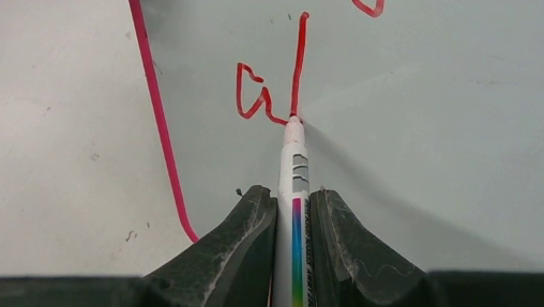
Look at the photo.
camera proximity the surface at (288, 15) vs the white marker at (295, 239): the white marker at (295, 239)
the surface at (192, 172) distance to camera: 250 mm
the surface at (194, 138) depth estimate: 237 mm
